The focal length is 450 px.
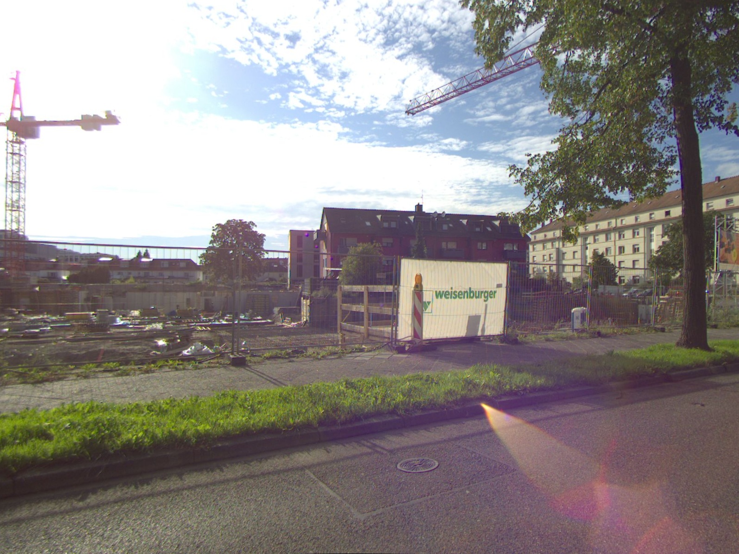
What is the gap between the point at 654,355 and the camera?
8.84 m

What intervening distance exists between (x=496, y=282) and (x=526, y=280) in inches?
2281

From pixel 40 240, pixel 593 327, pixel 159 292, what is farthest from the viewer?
pixel 159 292

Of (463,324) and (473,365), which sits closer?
(473,365)

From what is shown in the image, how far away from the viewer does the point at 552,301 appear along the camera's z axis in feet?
184

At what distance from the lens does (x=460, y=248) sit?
73.0 metres

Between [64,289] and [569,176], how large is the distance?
6591 cm

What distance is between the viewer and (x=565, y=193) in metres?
9.70

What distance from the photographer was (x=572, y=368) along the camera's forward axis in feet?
25.4

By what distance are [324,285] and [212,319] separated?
1343 cm

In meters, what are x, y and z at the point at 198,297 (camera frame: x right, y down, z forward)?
(-24.08, 2.70, 63.36)

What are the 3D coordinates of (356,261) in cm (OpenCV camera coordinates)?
(-146, -159, 5093)

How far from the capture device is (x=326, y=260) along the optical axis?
230 ft

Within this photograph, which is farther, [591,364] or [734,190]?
[734,190]

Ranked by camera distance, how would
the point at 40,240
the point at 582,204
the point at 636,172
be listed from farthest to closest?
the point at 582,204 → the point at 636,172 → the point at 40,240

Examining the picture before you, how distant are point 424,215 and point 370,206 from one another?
30.5 ft

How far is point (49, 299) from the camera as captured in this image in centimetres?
6923

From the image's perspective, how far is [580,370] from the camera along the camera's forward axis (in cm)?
754

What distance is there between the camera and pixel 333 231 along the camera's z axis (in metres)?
68.4

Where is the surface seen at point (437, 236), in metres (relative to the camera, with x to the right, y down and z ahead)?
(10.94, -6.30, 73.73)

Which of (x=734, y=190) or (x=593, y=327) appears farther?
(x=734, y=190)

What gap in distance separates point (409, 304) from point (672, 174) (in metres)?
7.37

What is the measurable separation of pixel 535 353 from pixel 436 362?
2.46m
